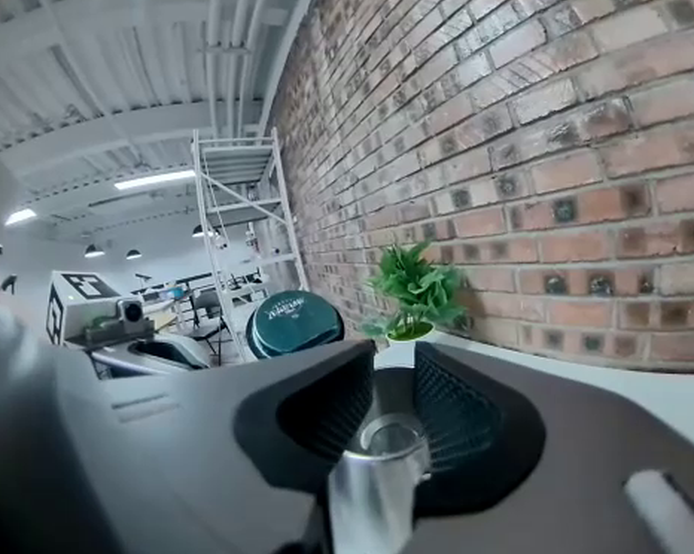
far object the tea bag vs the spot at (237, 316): Tea bag not found.
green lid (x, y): (295, 323)
